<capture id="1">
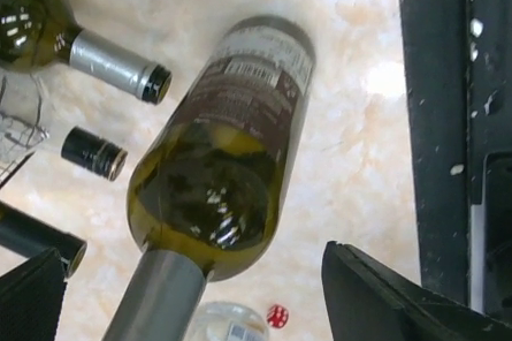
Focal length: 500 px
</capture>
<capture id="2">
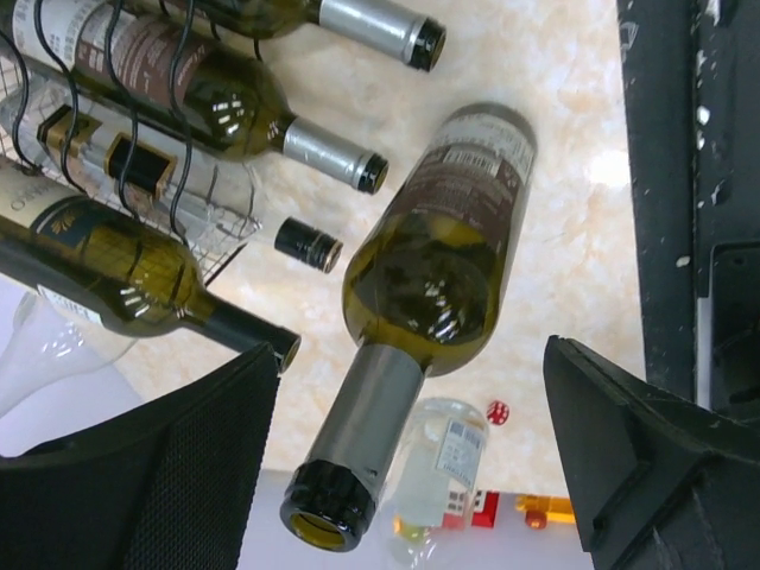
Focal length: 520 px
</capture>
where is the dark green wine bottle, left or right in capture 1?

Left.

